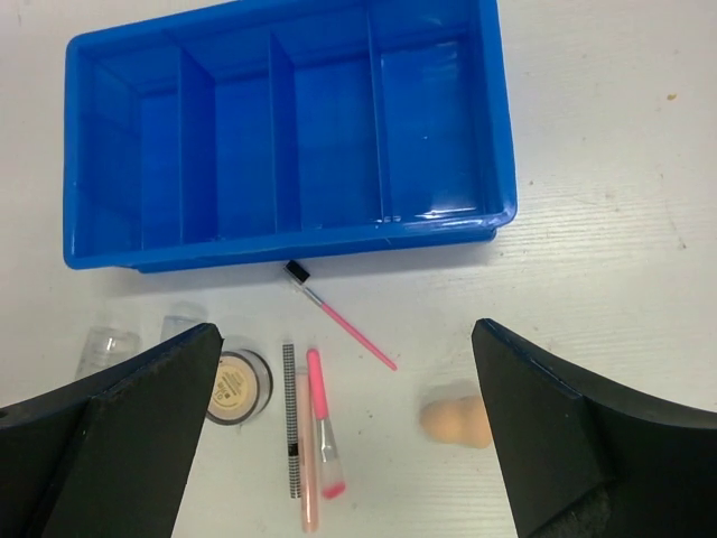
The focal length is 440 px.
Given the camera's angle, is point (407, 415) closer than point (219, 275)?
Yes

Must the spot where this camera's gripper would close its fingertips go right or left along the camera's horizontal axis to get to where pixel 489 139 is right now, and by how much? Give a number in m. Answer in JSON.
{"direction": "right", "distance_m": 0.096}

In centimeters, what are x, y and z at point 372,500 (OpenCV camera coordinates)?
(1.0, 18.9, 36.5)

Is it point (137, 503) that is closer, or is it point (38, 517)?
point (38, 517)

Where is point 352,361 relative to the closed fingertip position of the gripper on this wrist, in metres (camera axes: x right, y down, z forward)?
(-0.002, 0.057, 0.230)

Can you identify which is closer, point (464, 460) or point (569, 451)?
point (569, 451)

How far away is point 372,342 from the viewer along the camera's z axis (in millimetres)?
377

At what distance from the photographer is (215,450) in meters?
0.395

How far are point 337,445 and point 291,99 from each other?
0.307m

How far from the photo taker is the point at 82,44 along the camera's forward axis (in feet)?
1.197

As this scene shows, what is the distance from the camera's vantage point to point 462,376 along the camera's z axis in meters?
0.361

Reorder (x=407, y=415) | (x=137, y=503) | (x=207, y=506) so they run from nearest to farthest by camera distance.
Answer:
(x=137, y=503) < (x=407, y=415) < (x=207, y=506)

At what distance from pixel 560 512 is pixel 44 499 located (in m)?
0.090

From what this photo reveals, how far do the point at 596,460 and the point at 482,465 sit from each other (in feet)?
1.021

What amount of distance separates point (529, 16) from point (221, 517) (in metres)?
0.515

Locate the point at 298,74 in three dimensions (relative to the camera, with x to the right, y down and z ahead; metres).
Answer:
(-0.058, -0.184, 0.410)

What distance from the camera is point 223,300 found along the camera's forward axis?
1.338 feet

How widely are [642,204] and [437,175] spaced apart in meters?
0.163

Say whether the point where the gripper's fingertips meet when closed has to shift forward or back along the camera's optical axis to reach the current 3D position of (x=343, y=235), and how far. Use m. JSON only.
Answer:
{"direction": "forward", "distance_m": 0.156}

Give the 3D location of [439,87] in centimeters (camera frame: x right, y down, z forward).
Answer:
(6.9, -16.1, 38.5)

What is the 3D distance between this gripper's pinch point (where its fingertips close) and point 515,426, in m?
0.062

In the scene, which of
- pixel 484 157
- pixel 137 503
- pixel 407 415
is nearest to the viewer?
pixel 137 503

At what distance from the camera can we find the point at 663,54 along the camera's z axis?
14.02 inches

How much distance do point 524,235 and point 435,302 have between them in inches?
3.58

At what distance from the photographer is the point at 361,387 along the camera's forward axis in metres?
0.376

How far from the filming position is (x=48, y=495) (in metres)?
0.068

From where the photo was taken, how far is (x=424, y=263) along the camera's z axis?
1.233ft
